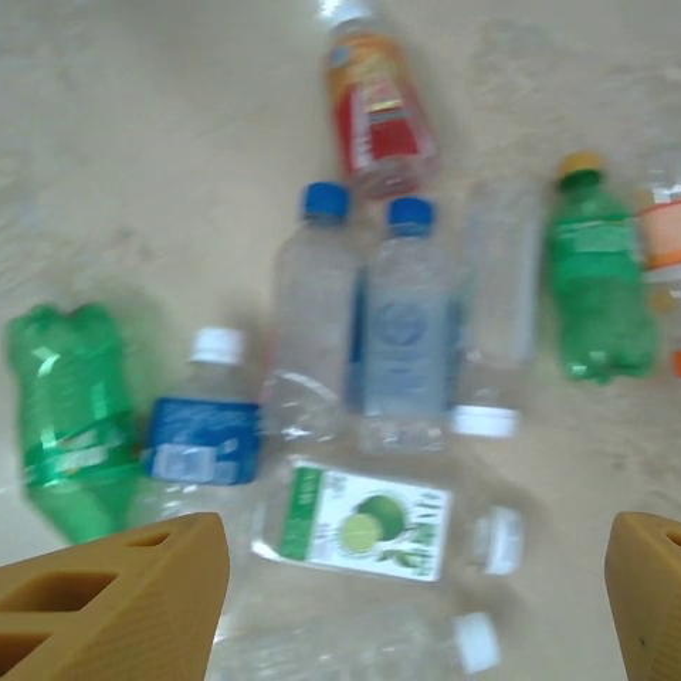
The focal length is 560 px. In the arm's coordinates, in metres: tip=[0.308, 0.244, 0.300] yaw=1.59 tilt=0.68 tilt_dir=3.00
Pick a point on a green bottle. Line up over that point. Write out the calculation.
Green bottle: at (70, 412)
Spot straight below the gripper: (367, 476)
Offset right in the image ≈ -0.166 m
Offset up in the image ≈ 0.034 m
Image right, in the arm's axes = (cos(yaw), sin(yaw)) = (cos(1.59), sin(1.59)) = (-0.019, 1.000)
Image up, in the arm's axes = (-sin(yaw), cos(yaw)) = (-1.000, -0.019)
Move = offset right × image right + offset up × image up = -0.166 × (-0.019, 1.000) + 0.034 × (-1.000, -0.019) = (-0.031, -0.167) m
New position = tip + move = (0.308, 0.244) + (-0.031, -0.167) = (0.277, 0.077) m
Length of the move = √((-0.031)² + (-0.167)²) = 0.170 m
Lined up before the move (within 0.02 m)? 0.170 ≥ 0.02, so no
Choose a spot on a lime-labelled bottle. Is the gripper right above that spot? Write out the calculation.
Lime-labelled bottle: at (375, 518)
Spot straight below the gripper: (367, 476)
Offset right in the image ≈ 0.005 m
Offset up in the image ≈ -0.024 m
Image right, in the arm's axes = (cos(yaw), sin(yaw)) = (cos(1.59), sin(1.59)) = (-0.019, 1.000)
Image up, in the arm's axes = (-sin(yaw), cos(yaw)) = (-1.000, -0.019)
Move = offset right × image right + offset up × image up = 0.005 × (-0.019, 1.000) + (-0.024) × (-1.000, -0.019) = (0.024, 0.005) m
New position = tip + move = (0.308, 0.244) + (0.024, 0.005) = (0.332, 0.249) m
Length of the move = √(0.024² + 0.005²) = 0.025 m
Lined up (within 0.02 m)? 0.025 ≥ 0.02, so no
